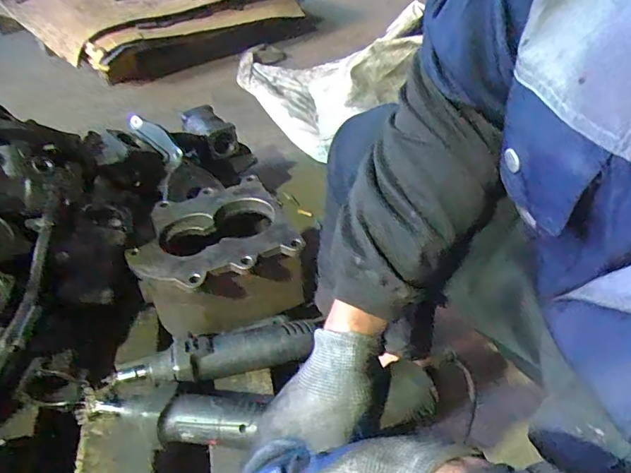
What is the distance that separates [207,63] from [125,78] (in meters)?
0.337

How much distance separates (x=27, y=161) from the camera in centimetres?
70.6

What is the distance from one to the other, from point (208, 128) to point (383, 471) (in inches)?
35.50

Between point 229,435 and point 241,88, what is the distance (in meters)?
1.383

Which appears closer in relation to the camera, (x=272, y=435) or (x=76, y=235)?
(x=272, y=435)

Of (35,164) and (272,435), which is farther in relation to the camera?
(35,164)

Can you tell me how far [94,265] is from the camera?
0.650 meters

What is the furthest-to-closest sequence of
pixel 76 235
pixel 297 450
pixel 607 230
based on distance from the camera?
1. pixel 76 235
2. pixel 297 450
3. pixel 607 230

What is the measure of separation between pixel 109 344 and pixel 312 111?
3.469 feet

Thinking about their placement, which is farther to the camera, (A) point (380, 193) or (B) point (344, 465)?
(A) point (380, 193)

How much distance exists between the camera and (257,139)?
1.399m

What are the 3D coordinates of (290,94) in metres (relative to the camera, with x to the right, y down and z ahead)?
(-0.086, -0.486, 1.609)

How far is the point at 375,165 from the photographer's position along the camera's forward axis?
0.391 meters

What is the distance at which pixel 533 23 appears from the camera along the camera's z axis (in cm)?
22.9

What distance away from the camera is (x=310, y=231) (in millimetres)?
1029

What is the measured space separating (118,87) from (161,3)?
44.0 cm

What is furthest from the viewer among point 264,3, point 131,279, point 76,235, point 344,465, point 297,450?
point 264,3

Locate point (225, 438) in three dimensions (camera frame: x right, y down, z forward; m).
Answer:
(-0.107, 0.241, 0.562)

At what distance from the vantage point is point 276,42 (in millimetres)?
2015

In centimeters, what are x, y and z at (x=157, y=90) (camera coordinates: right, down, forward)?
(-62.2, -57.5, 185.8)

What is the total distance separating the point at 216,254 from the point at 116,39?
1.507 meters

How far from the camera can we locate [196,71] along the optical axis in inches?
75.04

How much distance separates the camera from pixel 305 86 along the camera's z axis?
5.396 feet
